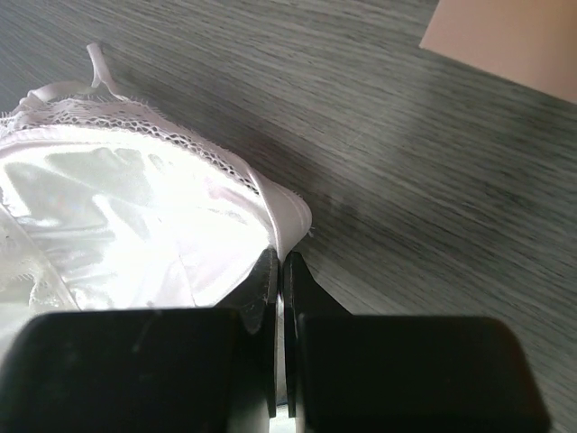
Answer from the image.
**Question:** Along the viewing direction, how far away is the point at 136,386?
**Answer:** 3.1 centimeters

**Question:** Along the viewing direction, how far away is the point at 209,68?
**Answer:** 16.7 centimeters

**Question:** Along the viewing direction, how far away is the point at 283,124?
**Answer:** 14.9 centimeters

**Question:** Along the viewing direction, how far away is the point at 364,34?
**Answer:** 11.8 centimeters

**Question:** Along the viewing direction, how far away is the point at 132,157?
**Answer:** 16.1 centimeters

